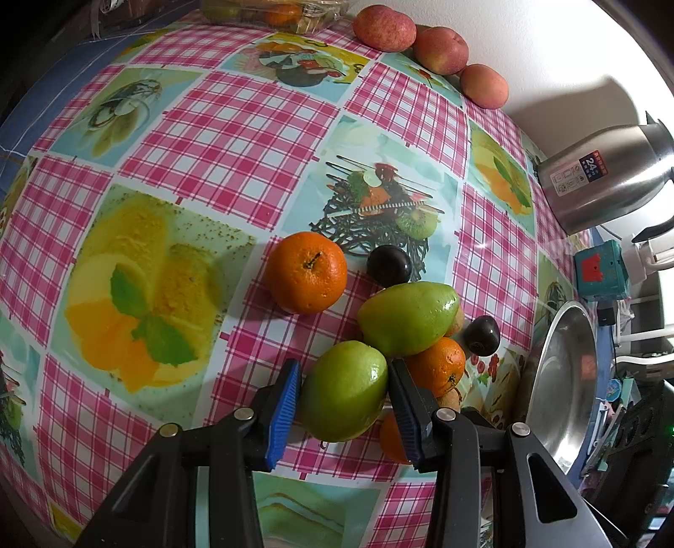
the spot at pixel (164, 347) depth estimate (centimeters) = 11.2
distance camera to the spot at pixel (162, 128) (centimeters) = 12.3
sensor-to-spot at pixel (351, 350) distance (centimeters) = 10.9
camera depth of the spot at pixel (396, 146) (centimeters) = 18.0
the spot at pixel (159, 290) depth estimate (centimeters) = 11.5
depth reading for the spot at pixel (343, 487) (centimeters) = 13.0
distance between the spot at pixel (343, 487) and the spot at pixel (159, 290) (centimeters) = 15.8
